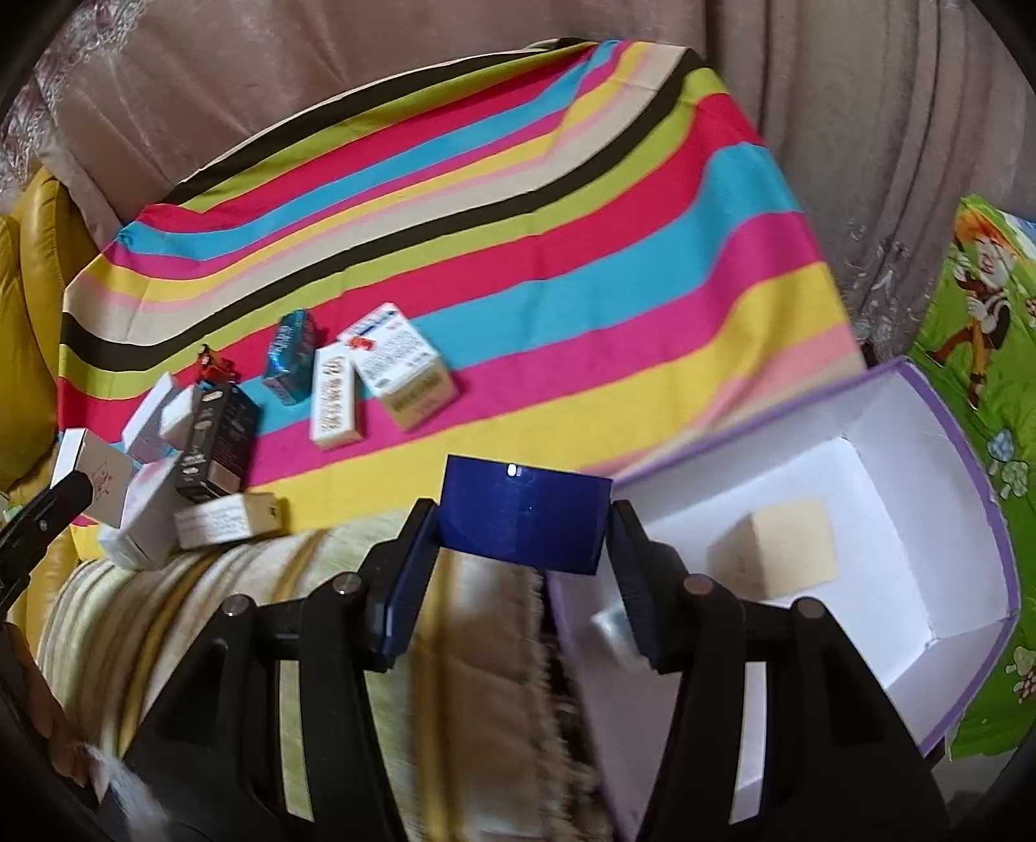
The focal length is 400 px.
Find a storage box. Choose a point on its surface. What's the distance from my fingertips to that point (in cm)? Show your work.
Where the fingertips would meet: pixel (527, 513), depth ≈ 12.9 cm
Storage box: pixel (405, 372), depth ≈ 20.3 cm
Ahead = object depth - fingertip depth = 20.3 - 12.9 = 7.4 cm
Right of the fingertips ≈ -6.4 cm
Down from the fingertips ≈ -5.3 cm
Total distance = √(ahead² + right² + down²) = √(7.4² + (-6.4)² + (-5.3)²) = 11.1 cm
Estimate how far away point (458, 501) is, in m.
0.109
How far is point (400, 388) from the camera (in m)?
0.202
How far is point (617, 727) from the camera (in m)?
0.197
